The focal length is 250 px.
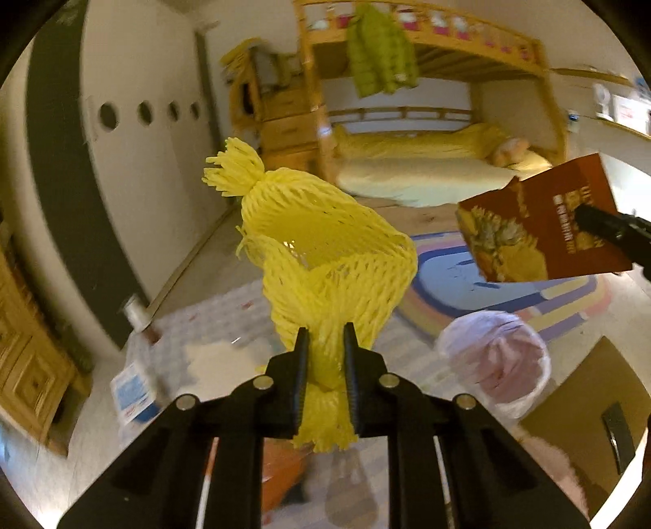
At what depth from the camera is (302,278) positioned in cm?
13.9

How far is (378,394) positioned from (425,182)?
1.375m

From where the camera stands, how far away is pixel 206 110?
71.53 inches

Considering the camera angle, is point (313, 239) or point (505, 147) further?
point (505, 147)

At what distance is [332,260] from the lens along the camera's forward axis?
15.2 centimetres

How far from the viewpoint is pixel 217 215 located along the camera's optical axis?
212.6 cm

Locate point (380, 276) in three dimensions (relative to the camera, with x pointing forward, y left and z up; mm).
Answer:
(146, -33, 0)

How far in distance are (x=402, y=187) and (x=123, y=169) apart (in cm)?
149.8

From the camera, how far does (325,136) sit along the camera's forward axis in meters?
1.105

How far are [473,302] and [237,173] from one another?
1.012m

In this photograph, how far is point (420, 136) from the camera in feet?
7.159

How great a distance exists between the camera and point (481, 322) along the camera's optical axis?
20.10 inches

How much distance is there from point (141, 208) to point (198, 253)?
67.2 centimetres

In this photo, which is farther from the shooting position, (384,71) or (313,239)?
(384,71)

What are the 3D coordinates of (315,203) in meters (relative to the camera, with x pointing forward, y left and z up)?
(0.156, 0.005, 0.046)

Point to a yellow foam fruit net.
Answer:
[325, 265]

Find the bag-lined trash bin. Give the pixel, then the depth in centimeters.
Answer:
(494, 358), 50.8 centimeters

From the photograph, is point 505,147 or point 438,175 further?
point 505,147

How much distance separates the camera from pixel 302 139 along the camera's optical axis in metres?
1.722
